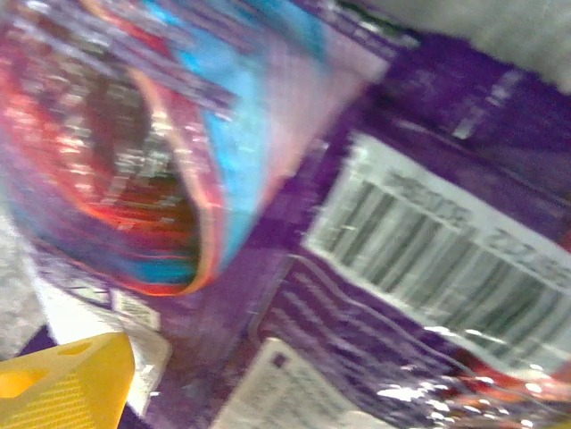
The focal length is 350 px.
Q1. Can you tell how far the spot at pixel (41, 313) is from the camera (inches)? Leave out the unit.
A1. 7.5

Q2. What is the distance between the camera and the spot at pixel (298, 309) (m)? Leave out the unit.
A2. 0.061

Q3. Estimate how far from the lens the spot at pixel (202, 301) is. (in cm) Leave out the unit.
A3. 7.1

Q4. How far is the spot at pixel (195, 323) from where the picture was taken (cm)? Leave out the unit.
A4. 7.5

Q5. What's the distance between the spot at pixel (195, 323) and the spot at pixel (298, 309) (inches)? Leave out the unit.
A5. 1.0

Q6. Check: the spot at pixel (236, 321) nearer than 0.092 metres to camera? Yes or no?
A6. yes

